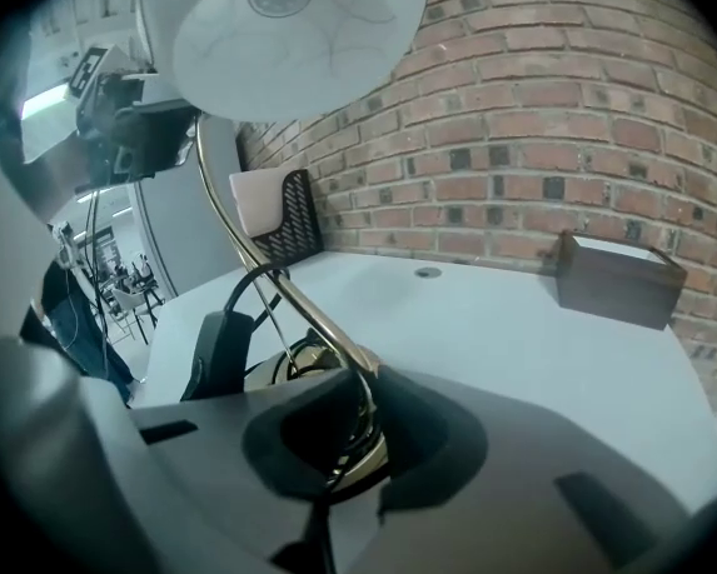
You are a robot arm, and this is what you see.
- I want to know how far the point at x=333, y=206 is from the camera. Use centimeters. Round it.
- Depth: 59 cm.
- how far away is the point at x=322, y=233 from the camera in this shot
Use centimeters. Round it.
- 69 cm or so.
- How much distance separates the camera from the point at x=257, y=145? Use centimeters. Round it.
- The depth is 73 cm.
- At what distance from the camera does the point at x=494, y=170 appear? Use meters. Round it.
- The camera is 0.27 m from the point at x=494, y=170.
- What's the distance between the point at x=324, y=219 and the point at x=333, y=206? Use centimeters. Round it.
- Straight line: 7 cm.
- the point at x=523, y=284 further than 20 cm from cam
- Yes.
